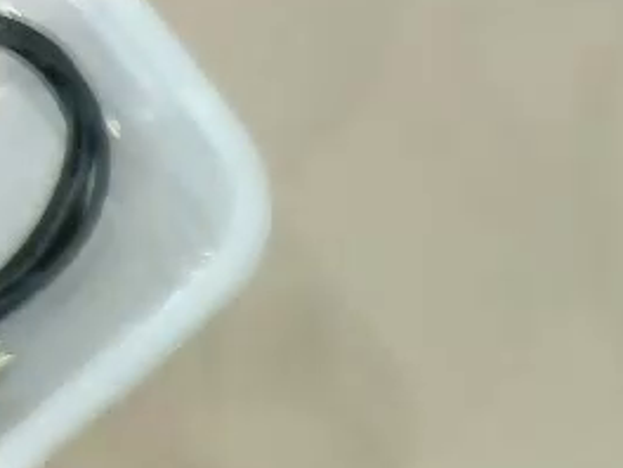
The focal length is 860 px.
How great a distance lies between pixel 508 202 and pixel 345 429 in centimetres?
12.9

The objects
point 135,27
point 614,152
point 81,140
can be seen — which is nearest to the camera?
point 135,27

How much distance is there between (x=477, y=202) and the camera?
1.282 ft

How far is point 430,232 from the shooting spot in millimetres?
387

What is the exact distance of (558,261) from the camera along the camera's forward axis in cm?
38.5

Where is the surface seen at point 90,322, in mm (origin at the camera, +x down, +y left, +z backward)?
(38, 99, -374)

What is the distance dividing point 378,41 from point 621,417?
212mm

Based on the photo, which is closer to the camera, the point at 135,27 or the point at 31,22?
the point at 135,27

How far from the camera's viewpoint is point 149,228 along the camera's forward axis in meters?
0.383

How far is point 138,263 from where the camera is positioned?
38.0 cm

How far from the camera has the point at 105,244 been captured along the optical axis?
15.01 inches

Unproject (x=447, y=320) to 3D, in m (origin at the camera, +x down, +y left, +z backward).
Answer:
(0.038, -0.061, -0.378)

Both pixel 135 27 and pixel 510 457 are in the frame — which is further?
pixel 510 457

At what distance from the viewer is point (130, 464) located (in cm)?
36.2

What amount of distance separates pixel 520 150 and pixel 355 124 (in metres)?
0.079

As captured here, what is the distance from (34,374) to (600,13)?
32.8 cm

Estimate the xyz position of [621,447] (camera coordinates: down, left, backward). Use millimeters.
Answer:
(96, -142, -364)

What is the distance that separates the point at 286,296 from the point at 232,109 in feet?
0.304

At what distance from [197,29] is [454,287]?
176mm

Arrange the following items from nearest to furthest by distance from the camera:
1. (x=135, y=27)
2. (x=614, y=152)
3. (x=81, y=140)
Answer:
(x=135, y=27) < (x=81, y=140) < (x=614, y=152)

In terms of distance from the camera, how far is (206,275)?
0.880ft

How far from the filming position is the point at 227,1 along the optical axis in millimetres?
414

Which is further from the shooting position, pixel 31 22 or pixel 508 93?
pixel 508 93
